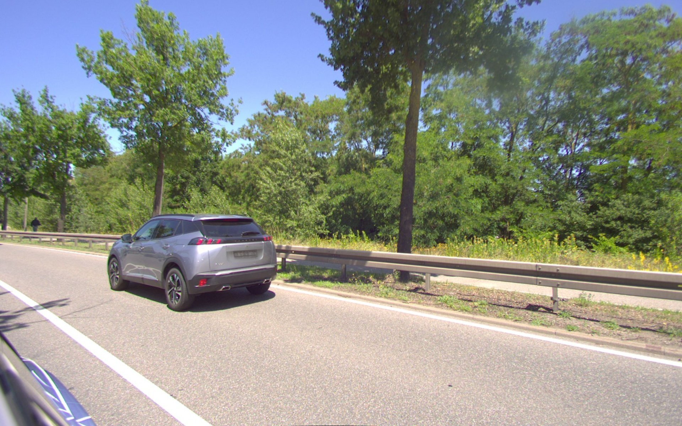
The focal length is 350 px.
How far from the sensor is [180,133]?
14.4 metres

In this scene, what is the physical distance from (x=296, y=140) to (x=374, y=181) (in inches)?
207

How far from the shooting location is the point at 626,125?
17039 millimetres

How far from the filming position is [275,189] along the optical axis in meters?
20.6

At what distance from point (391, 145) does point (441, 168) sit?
7.13 m

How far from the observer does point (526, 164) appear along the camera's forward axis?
16.5 meters

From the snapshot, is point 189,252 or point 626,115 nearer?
point 189,252

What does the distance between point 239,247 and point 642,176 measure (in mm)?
17588

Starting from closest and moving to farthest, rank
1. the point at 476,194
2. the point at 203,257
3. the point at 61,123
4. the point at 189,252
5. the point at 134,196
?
the point at 203,257 < the point at 189,252 < the point at 476,194 < the point at 61,123 < the point at 134,196

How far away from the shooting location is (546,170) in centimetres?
1752

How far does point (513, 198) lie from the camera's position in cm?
1937

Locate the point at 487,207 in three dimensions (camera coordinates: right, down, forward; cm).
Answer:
(791, -19, 1844)

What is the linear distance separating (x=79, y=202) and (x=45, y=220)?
4333 millimetres

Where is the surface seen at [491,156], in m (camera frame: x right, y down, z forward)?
(7.53, -2.58, 17.11)

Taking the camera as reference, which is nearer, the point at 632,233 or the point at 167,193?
the point at 632,233

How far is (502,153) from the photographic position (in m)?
17.1

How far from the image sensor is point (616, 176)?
590 inches

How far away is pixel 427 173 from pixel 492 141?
3897 millimetres

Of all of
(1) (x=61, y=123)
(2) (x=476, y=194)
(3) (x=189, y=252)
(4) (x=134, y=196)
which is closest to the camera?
(3) (x=189, y=252)

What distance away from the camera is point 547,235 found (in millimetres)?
14455

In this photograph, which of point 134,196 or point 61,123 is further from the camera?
point 134,196

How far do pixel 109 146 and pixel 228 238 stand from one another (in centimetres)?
2146

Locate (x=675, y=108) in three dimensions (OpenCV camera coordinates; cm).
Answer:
(1449, -427, 1511)
